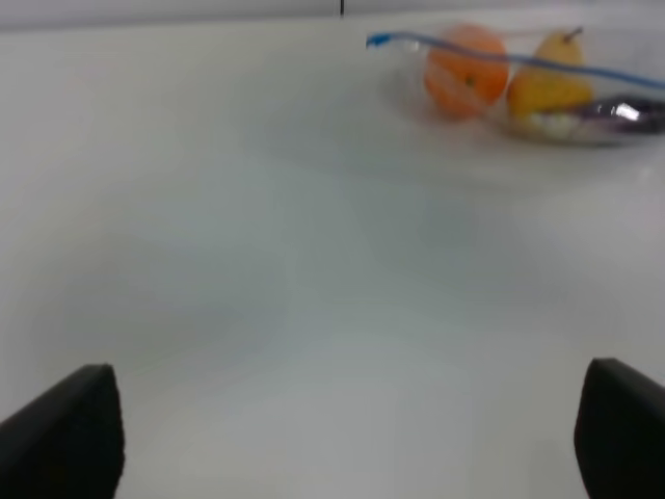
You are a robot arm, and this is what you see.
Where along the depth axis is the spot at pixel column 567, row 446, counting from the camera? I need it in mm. 335 mm.
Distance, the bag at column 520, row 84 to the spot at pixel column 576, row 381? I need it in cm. 24.7 cm.
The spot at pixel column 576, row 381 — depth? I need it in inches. 14.3 in.
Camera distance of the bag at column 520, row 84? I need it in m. 0.502 m.
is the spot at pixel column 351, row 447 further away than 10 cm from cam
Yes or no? Yes.
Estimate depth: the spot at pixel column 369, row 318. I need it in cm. 39.1 cm.
